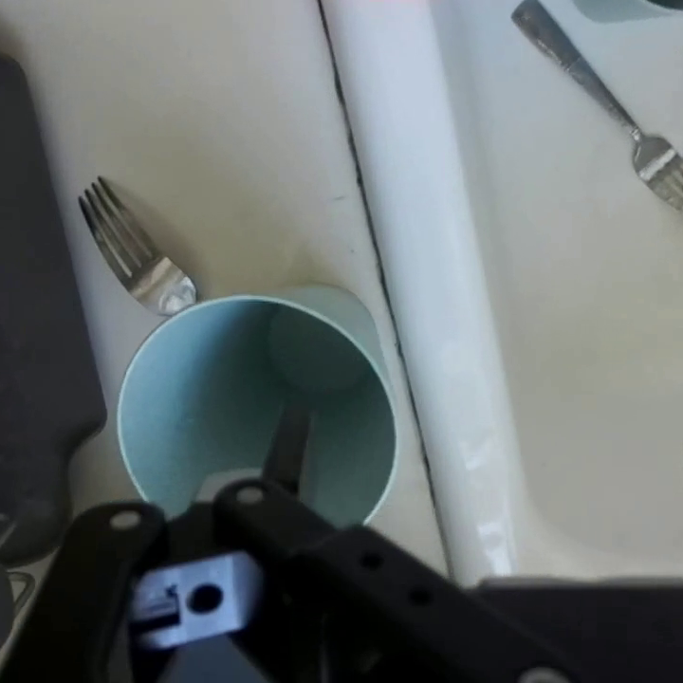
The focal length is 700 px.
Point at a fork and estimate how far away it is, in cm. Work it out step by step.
Position in the image: (160, 286)
Endpoints: (113, 269), (149, 238)
Span in the image = sqrt((149 - 113)^2 + (269 - 238)^2) = 48 px
Real span: about 2.3 cm
Distance from the camera = focal length * real span / span in the image = 700 * 2.3 / 48 = 33.5 cm
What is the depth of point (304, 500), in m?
0.13
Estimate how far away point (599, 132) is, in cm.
47.3
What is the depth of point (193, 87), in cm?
31.2
